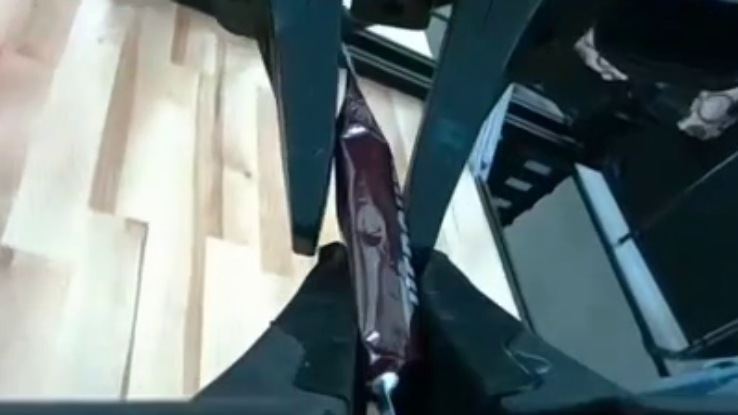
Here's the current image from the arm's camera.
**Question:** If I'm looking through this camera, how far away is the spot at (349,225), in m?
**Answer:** 0.093 m

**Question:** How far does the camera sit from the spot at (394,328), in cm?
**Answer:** 8.1 cm

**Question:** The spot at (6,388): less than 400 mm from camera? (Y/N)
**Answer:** Y

